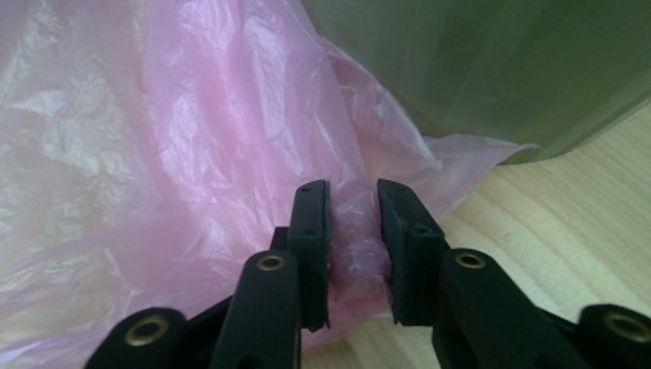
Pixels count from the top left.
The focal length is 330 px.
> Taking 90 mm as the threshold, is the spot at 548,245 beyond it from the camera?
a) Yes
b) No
a) Yes
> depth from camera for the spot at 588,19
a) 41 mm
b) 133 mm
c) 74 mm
c) 74 mm
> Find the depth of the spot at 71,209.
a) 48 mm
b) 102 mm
b) 102 mm
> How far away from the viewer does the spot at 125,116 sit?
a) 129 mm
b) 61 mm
a) 129 mm
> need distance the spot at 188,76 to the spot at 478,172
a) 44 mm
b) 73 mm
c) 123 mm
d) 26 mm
c) 123 mm
